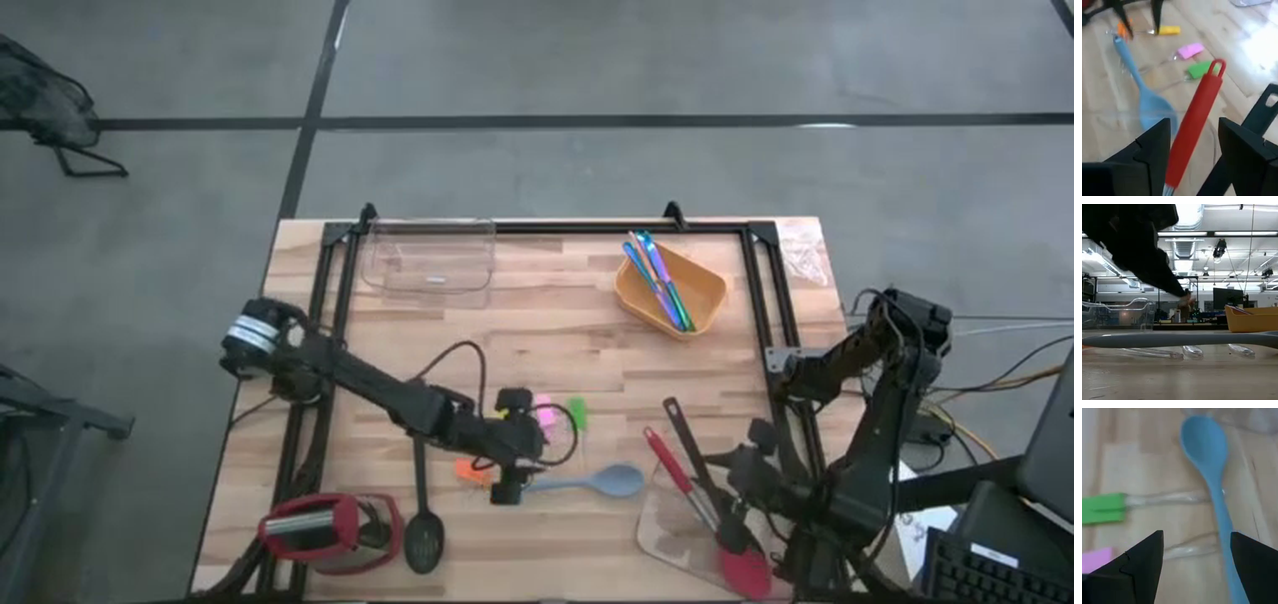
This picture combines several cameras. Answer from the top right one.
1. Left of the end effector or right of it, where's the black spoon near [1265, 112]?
right
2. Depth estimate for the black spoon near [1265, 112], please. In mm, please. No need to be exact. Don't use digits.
one hundred eighty-two millimetres
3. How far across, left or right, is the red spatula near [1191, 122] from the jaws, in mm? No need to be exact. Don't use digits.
two millimetres to the left
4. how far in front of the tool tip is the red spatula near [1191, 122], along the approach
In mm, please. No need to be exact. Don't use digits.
sixty millimetres
